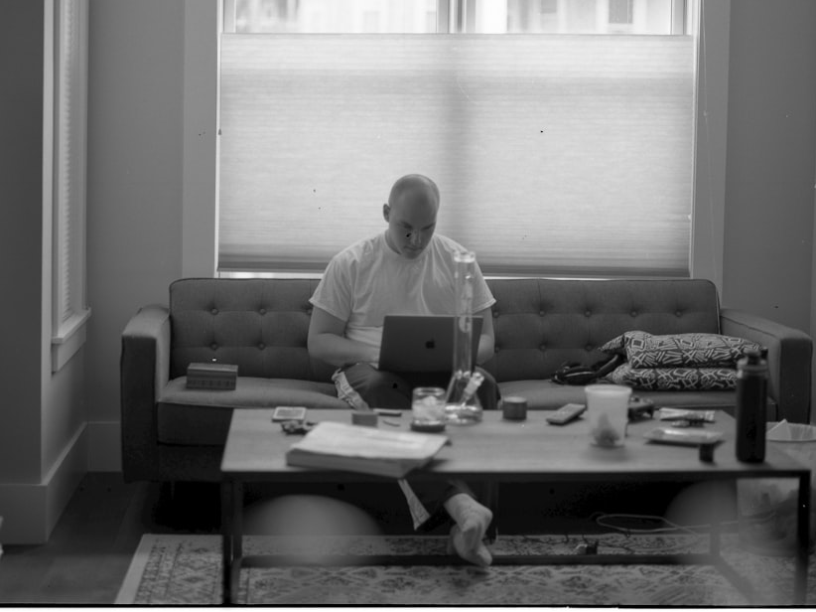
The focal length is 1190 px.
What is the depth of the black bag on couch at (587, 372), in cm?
395.7
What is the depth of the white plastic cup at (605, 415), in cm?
266.8
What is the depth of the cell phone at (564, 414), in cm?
292.4
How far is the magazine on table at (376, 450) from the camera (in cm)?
250.8
